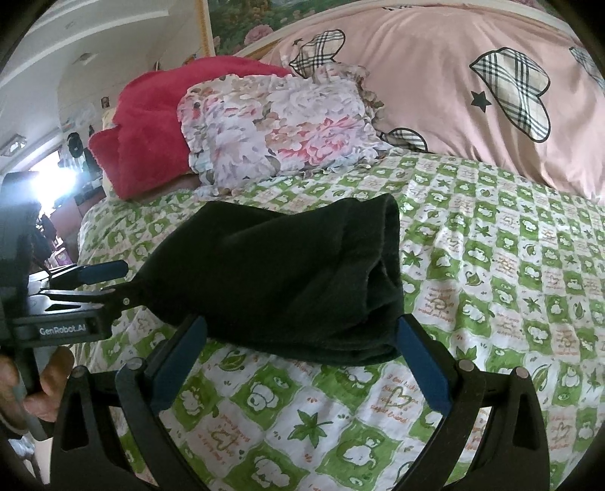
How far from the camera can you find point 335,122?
41.8 cm

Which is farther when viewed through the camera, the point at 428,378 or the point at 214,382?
the point at 214,382

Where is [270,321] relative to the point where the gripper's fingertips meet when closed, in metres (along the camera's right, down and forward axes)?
(-0.021, 0.011, 0.020)

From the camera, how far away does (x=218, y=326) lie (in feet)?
0.539

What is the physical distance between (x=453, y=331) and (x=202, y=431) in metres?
0.205

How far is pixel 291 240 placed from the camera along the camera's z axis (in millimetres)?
170

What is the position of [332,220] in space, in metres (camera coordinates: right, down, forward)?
(0.023, -0.021, 0.167)

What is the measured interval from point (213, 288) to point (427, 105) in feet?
1.603

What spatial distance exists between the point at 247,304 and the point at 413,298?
0.462ft

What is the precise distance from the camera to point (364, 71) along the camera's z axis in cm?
38.9

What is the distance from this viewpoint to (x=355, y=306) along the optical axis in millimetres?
126

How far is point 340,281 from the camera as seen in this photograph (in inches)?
5.44

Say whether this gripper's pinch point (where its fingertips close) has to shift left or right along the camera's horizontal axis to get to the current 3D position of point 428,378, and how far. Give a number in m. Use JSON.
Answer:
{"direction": "right", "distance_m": 0.046}

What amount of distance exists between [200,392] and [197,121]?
1.568ft

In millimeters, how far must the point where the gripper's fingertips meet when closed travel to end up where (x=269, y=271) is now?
48

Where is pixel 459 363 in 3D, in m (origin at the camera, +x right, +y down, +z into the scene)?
(0.057, 0.041, 0.062)

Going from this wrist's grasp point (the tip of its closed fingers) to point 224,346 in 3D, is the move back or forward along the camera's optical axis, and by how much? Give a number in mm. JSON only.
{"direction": "forward", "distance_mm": 47}

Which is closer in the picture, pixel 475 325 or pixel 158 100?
pixel 475 325

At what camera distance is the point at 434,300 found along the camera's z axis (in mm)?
179

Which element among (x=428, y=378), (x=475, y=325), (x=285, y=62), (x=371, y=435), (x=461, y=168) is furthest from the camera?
(x=285, y=62)

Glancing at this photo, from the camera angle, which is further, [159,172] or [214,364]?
[159,172]

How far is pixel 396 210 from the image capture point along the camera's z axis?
0.165m

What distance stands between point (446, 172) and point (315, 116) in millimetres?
274

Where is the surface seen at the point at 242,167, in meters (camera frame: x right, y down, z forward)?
(-0.112, -0.159, 0.420)

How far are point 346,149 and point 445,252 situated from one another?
11.66 inches

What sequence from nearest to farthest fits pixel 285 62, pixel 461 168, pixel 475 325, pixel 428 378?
1. pixel 428 378
2. pixel 475 325
3. pixel 461 168
4. pixel 285 62

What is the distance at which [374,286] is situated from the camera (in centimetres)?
13.2
